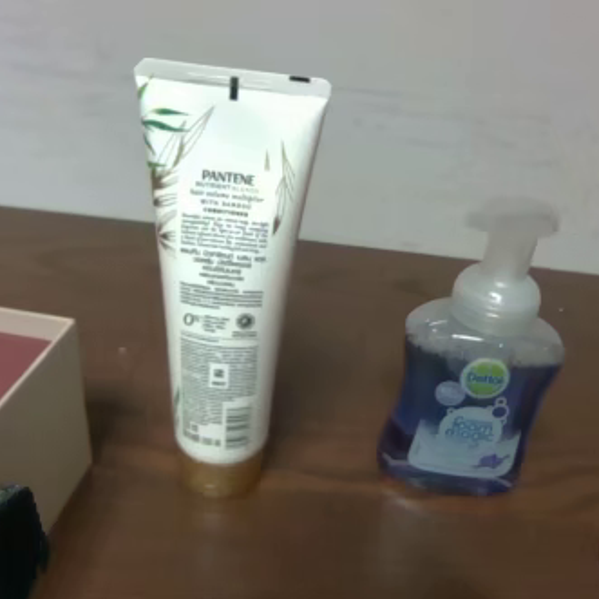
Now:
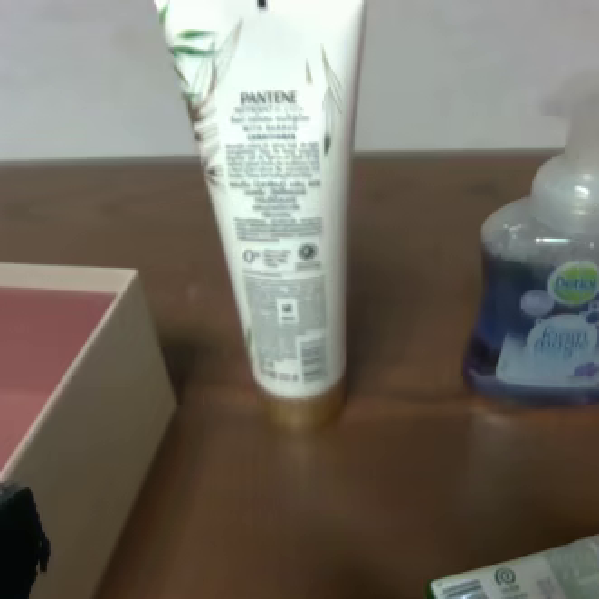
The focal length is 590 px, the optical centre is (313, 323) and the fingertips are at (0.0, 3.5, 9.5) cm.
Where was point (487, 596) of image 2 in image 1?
out of view
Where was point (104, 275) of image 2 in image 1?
[39, 321]
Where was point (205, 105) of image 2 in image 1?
[168, 175]
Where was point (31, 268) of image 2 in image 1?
out of view
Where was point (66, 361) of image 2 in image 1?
out of view
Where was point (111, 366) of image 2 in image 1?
[35, 412]
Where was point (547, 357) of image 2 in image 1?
[456, 445]
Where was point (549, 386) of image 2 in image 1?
[455, 474]
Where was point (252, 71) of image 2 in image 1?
[217, 151]
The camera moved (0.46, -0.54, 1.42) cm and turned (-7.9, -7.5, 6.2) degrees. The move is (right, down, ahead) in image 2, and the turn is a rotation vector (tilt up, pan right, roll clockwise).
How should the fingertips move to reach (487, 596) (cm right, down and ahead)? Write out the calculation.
Same point in image 1: out of view, so can't triangulate
Estimated depth ≈ 21.3 cm
Right of the camera ≈ 6.4 cm
Down from the camera ≈ 10.0 cm
From the fingertips = (right, down, depth) - fingertips = (6.4, 10.0, 21.3) - (0.0, 3.5, 9.5) = (6.4, 6.5, 11.8) cm
Is that point where the fingertips would close? no
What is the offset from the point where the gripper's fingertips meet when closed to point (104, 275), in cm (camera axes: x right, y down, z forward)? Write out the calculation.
Same point in image 1: (39, 321)
Lens distortion: small, but the parallax is too slight for a reliable depth
Estimated depth ≈ 28.1 cm
Right of the camera = (x - centre x) × depth / focal length = (104 - 313) × 28.1 / 590 = -10.0 cm
Down from the camera = (y - centre y) × depth / focal length = (275 - 323) × 28.1 / 590 = -2.3 cm
From the fingertips = (right, down, depth) - fingertips = (-10.0, -2.3, 28.1) - (0.0, 3.5, 9.5) = (-10.0, -5.8, 18.6) cm
Is that point where the fingertips would close? no
